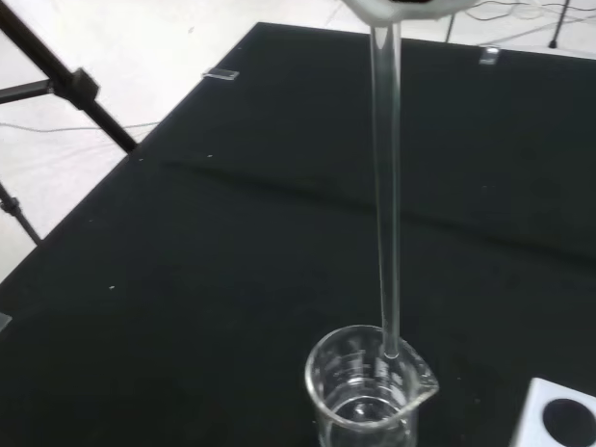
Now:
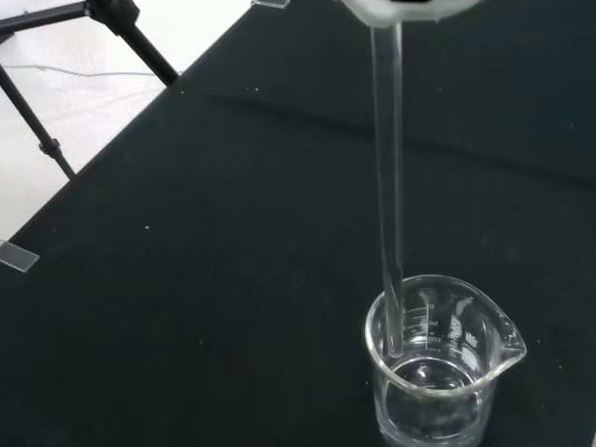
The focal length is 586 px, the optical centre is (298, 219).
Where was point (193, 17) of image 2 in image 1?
[148, 72]
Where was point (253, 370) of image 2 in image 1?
[213, 416]
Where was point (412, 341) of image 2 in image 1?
[349, 382]
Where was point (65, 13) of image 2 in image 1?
[28, 92]
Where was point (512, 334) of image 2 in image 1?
[426, 374]
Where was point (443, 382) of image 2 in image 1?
[377, 417]
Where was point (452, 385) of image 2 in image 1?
[385, 419]
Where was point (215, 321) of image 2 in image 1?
[177, 373]
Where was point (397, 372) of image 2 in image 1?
[337, 411]
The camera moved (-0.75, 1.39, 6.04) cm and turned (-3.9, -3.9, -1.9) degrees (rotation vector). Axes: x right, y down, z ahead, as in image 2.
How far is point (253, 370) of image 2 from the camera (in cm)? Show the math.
Same point in image 1: (213, 416)
Lens distortion: small
Without the rotation = (213, 416) rotated by (3.9, 3.9, 1.9) degrees = (249, 369)
Disparity in x = 249 − 253 = -4 px, too small to triangulate
Depth ≈ 39.7 cm
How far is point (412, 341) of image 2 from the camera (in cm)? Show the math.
Same point in image 1: (349, 382)
Lens distortion: small
Without the rotation = (349, 382) rotated by (3.9, 3.9, 1.9) degrees = (384, 343)
Disparity in x = 384 − 412 = -28 px
Pixels from centre = 384 − 298 = 86 px
Depth = (focal length × move right − pixels from centre × move ahead) / disparity = (586 × (-0.75) − 86 × 6.04) / (-28) = (-439.5 − 519.44) / (-28) = -958.94 / (-28) = 34.2 cm
